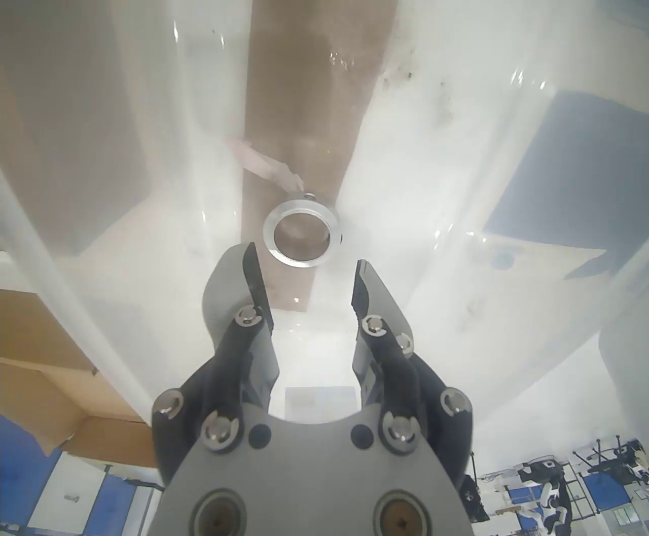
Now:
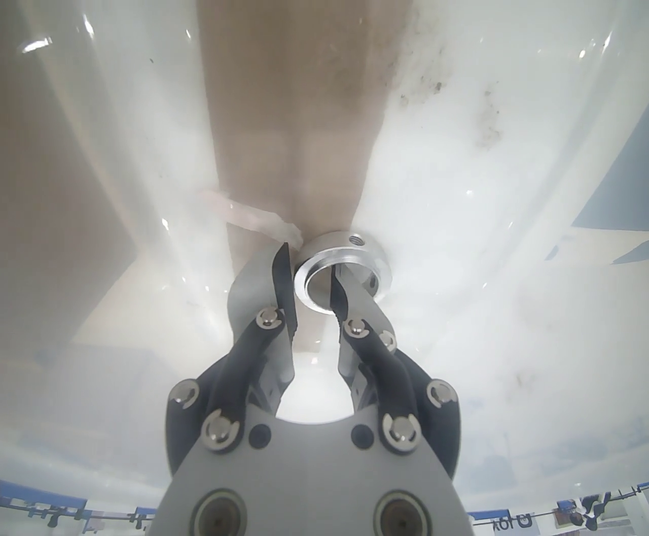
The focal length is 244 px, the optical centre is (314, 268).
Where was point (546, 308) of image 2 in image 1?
[495, 274]
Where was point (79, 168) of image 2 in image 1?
[131, 107]
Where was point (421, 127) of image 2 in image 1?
[397, 104]
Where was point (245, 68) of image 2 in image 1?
[279, 47]
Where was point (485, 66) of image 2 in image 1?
[441, 65]
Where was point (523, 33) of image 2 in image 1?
[467, 43]
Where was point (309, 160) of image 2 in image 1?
[316, 121]
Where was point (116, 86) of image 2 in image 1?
[180, 46]
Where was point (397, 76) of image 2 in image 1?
[382, 65]
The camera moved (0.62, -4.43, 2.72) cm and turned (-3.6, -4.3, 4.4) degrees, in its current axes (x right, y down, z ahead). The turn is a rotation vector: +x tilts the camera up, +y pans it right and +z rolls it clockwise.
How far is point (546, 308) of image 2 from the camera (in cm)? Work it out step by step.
In image 1: (495, 274)
Lens distortion: too large to triangulate
Depth by eye ≈ 14.8 cm
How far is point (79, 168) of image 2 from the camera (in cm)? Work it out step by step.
In image 1: (131, 107)
Lens distortion: too large to triangulate
Depth by eye ≈ 10.0 cm
